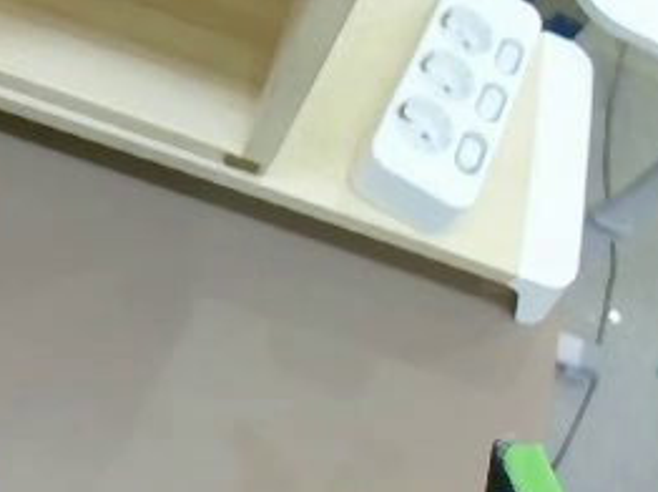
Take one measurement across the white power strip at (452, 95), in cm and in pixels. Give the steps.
Physical size ≈ 6.8 cm
Edges: (406, 72), (505, 121)
Apparent size = √((505 − 406)² + (121 − 72)²) = 110 px
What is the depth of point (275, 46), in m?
0.546
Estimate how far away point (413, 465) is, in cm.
52.7
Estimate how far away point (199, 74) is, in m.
0.531
